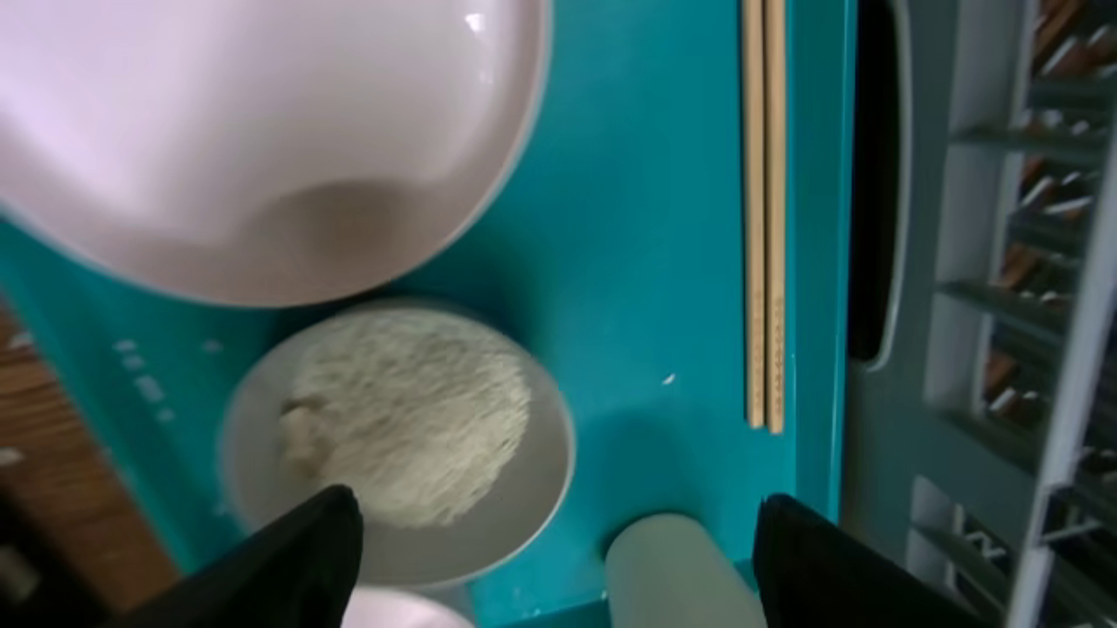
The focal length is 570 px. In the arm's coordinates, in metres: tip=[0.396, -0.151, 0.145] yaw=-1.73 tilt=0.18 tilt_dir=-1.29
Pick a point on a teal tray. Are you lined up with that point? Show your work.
Teal tray: at (596, 264)
Going straight down, the gripper lands at: (500, 269)
Error right in the image: about 0.039 m
Error up in the image: about 0.001 m
Image right, in the arm's axes = (cos(yaw), sin(yaw)) = (cos(-1.73), sin(-1.73)) = (-0.159, -0.987)
Image up, in the arm's axes = (-sin(yaw), cos(yaw)) = (0.987, -0.159)
Move = error right * image right + error up * image up = 0.039 * (-0.159, -0.987) + 0.001 * (0.987, -0.159) = (-0.005, -0.039) m
Target = tip + move = (0.396, -0.151) + (-0.005, -0.039) = (0.391, -0.190) m
Distance to move = sqrt((-0.005)^2 + (-0.039)^2) = 0.039 m
Lined up (within 0.02 m)? 0.039 >= 0.02, so no
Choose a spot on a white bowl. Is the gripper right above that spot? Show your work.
White bowl: at (262, 145)
Going straight down, the gripper lands at: (500, 269)
Error right in the image: about -0.080 m
Error up in the image: about 0.049 m
Image right, in the arm's axes = (cos(yaw), sin(yaw)) = (cos(-1.73), sin(-1.73)) = (-0.159, -0.987)
Image up, in the arm's axes = (-sin(yaw), cos(yaw)) = (0.987, -0.159)
Move = error right * image right + error up * image up = -0.080 * (-0.159, -0.987) + 0.049 * (0.987, -0.159) = (0.061, 0.071) m
Target = tip + move = (0.396, -0.151) + (0.061, 0.071) = (0.457, -0.080) m
Distance to move = sqrt(0.061^2 + 0.071^2) = 0.094 m
Lined up (within 0.02 m)? 0.094 >= 0.02, so no
